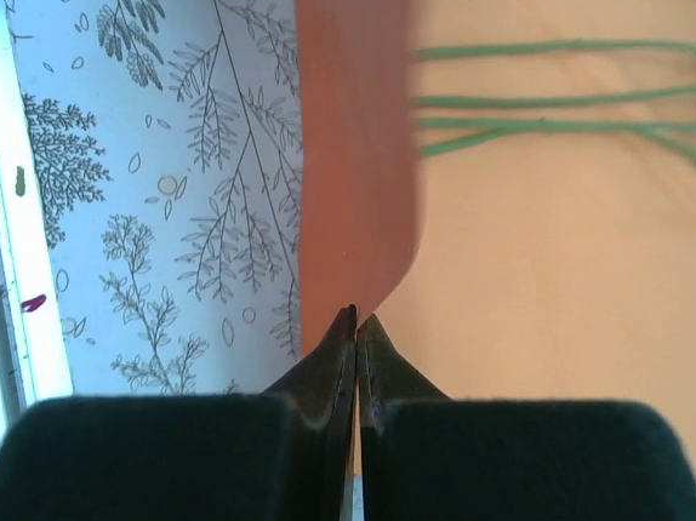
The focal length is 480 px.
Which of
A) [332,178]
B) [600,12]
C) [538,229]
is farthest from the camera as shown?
[600,12]

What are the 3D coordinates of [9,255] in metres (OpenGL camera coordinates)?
(-0.118, 0.002, -0.168)

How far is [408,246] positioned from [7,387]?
0.177 m

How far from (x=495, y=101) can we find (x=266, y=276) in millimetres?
169

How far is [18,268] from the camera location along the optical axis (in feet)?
0.555

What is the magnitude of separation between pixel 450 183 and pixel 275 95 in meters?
0.103

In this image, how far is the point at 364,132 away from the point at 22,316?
0.163 meters

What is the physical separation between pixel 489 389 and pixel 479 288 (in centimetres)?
5.8

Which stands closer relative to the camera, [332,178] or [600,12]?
[332,178]

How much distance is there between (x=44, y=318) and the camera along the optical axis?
172 mm

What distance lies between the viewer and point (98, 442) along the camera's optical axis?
1.30 inches

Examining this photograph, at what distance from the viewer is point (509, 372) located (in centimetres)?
27.5

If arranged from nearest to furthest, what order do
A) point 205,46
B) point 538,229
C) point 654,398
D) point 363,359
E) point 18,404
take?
point 363,359 < point 18,404 < point 205,46 < point 538,229 < point 654,398

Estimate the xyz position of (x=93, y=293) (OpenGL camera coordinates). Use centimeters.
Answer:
(-9.4, -1.2, -17.9)

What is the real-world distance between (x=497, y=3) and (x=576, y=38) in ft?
0.235

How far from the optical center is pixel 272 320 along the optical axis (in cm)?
21.0

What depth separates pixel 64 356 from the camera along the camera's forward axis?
17.5cm

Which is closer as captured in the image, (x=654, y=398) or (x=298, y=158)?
(x=298, y=158)

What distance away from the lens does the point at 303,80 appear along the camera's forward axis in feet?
0.728

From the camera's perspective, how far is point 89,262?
17.9cm

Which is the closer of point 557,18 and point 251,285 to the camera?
point 251,285

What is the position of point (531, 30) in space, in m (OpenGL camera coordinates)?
(0.114, 0.143, -0.290)

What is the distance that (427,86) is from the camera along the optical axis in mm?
252
